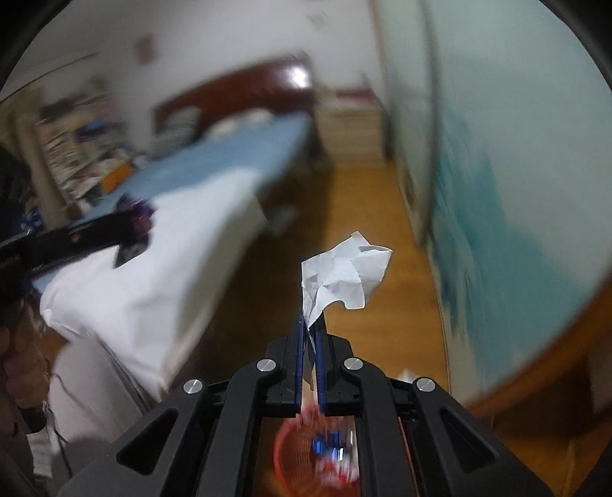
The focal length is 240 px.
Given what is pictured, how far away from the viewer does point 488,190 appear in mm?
381

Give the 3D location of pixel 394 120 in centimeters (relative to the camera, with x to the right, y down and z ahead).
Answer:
(63.1, -102.5, 138.1)

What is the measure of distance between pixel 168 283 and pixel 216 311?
0.14 metres

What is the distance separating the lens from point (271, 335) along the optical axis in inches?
33.51

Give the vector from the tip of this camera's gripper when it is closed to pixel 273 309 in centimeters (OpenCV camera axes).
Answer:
(-13.6, 15.7, 80.9)

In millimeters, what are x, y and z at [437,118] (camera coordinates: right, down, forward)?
(443, -486, 593)

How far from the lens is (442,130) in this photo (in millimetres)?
583

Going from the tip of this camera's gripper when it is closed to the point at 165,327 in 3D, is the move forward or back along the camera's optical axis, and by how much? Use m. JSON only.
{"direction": "forward", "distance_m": 0.230}

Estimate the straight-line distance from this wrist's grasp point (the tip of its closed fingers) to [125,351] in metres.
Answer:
0.38

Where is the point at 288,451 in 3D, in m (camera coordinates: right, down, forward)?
(-0.040, 0.411, 0.388)

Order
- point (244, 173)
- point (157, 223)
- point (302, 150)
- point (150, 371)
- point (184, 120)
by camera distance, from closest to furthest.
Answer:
point (150, 371), point (157, 223), point (244, 173), point (302, 150), point (184, 120)

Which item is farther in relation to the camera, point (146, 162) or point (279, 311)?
point (146, 162)

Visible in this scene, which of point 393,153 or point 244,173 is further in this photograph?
point 393,153

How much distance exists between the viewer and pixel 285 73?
1.60 m

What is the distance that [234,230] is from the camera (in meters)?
0.62

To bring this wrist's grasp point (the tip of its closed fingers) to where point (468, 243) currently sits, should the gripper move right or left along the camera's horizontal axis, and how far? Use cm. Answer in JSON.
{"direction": "right", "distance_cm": 43.6}

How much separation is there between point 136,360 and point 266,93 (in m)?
2.23

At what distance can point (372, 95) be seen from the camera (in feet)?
5.15

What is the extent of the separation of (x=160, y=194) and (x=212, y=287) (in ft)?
2.45

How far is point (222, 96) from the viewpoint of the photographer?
178.4 centimetres

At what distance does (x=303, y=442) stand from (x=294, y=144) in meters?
1.30

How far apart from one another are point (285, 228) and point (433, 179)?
0.84 metres

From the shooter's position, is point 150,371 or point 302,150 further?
point 302,150

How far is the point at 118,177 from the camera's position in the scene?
1.99 metres

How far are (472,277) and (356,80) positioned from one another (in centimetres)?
202.7

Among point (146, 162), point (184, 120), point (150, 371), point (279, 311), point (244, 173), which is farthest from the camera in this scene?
point (146, 162)

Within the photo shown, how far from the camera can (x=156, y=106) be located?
1.94 meters
